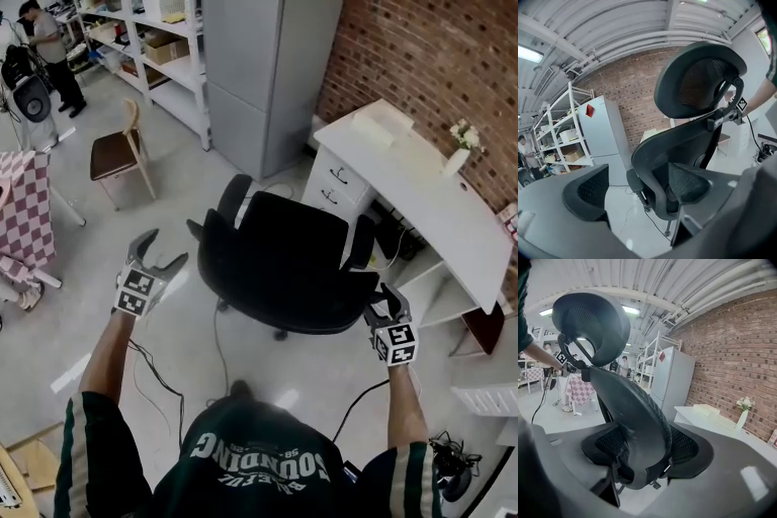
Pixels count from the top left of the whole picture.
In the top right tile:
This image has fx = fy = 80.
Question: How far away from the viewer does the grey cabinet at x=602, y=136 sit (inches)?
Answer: 38.7

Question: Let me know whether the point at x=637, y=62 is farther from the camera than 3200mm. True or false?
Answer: False

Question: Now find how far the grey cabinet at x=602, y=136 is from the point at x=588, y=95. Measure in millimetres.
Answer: 1087

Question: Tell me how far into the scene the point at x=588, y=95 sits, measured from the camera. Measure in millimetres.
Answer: 1286

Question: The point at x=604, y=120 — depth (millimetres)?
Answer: 941

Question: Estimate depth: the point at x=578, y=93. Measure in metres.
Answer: 1.020

